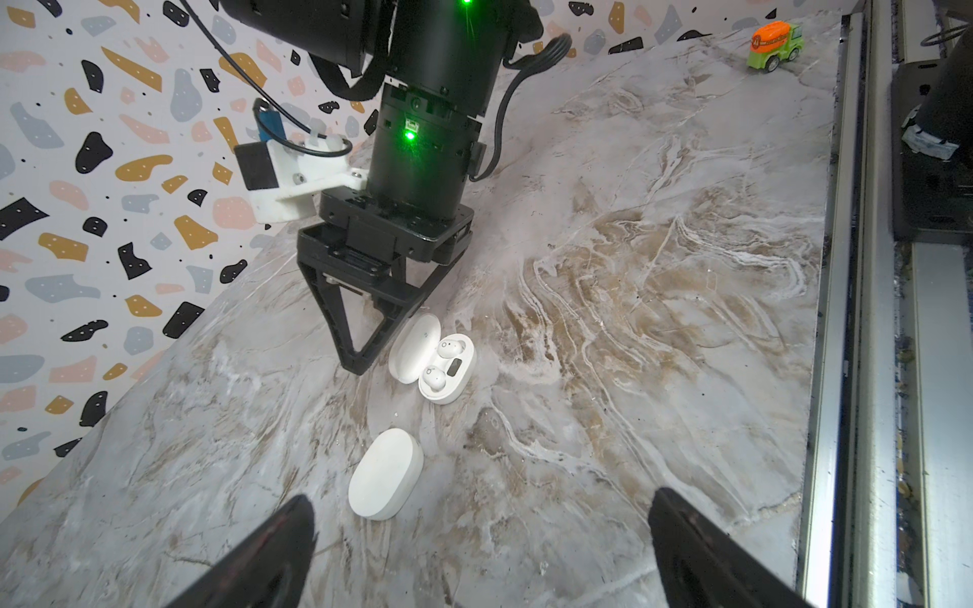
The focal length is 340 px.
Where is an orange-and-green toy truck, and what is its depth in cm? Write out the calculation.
Location: (775, 43)
Edges: (751, 41), (800, 52)
Apparent size = √((800 - 751)² + (52 - 41)²) = 50 px
Actual size ≈ 5.4 cm
Distance = focal length · actual size / apparent size = 340 · 5.4 / 50 = 36.7 cm
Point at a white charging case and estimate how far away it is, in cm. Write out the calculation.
Location: (390, 465)
Edges: (360, 460), (411, 490)
Apparent size = √((411 - 360)² + (490 - 460)²) = 59 px
Actual size ≈ 4.4 cm
Distance = focal length · actual size / apparent size = 340 · 4.4 / 59 = 25.4 cm
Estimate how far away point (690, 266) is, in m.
0.277
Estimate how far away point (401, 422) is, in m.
0.292
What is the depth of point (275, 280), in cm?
50.6
